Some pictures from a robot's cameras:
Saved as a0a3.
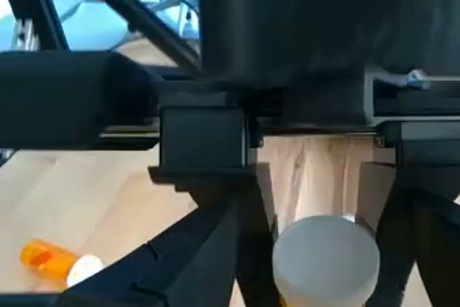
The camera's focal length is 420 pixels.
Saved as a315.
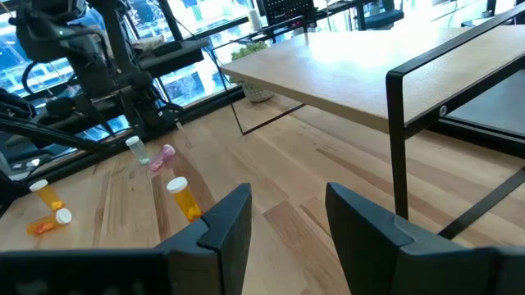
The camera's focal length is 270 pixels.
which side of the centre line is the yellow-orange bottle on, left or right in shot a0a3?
Right
